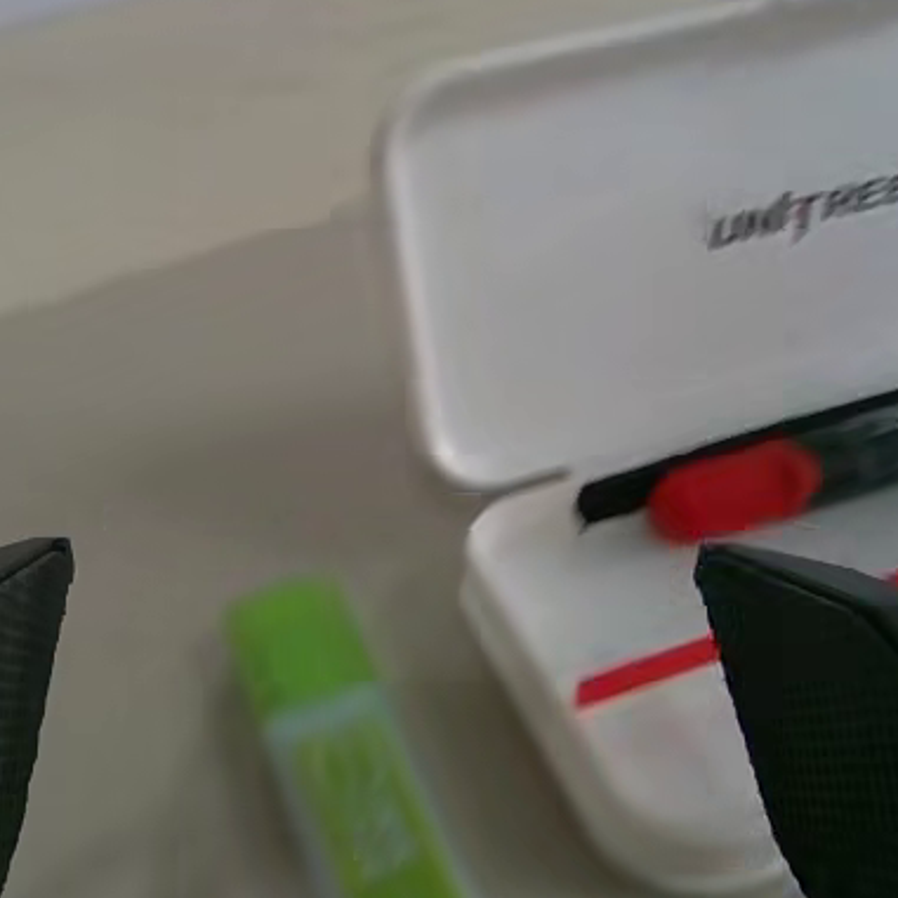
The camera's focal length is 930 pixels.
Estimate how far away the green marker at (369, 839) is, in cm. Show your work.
Real span ~ 2.1 cm
Edges: (311, 866), (431, 812)
Span in pixels = sqrt((431 - 311)**2 + (866 - 812)**2) = 132 px
Depth = focal length * real span / span in pixels = 930 * 2.1 / 132 = 14.8 cm
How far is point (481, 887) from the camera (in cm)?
15.8
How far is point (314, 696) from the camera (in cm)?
17.2
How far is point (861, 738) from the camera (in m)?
0.074
